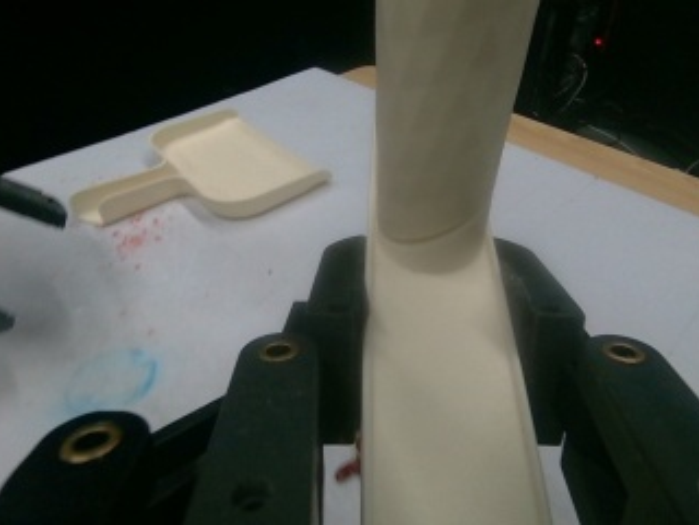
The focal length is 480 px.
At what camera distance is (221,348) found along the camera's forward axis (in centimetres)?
29.1

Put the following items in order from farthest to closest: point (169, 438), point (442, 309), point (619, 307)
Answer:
point (619, 307)
point (442, 309)
point (169, 438)

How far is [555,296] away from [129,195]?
0.38 meters

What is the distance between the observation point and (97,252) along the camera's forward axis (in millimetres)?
368

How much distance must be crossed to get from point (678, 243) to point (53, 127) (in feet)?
2.49

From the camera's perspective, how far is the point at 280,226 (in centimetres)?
37.9

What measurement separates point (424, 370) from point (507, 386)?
1.4 centimetres

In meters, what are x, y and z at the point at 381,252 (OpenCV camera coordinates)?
(0.007, -0.002, 0.099)

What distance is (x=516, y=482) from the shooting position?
0.07 meters

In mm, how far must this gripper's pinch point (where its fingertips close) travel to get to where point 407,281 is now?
19

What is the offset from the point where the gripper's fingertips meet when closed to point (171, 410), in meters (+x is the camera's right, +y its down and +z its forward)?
(-0.112, 0.073, 0.150)

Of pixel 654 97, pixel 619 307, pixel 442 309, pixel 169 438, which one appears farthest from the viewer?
pixel 654 97

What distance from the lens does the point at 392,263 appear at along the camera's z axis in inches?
3.81

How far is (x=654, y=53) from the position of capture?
5.078ft

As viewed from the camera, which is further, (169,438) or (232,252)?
(232,252)

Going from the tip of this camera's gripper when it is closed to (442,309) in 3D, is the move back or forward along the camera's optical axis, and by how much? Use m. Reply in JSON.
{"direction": "back", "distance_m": 0.023}

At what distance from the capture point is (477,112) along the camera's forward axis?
0.249ft

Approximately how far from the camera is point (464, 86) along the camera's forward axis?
0.237 ft

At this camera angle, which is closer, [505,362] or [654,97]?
[505,362]

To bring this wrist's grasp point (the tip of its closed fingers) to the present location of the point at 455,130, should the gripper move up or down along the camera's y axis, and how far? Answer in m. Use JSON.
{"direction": "up", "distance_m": 0.028}

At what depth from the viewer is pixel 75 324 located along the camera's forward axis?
1.034 ft

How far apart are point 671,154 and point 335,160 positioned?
64.15 inches

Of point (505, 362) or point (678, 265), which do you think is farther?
point (678, 265)

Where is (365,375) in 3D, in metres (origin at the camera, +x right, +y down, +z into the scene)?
(0.003, 0.019, 0.081)

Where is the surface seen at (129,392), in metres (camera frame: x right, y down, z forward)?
(-0.121, 0.072, 0.273)

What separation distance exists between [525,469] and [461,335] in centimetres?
2.4

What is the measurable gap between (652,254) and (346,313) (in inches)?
13.10
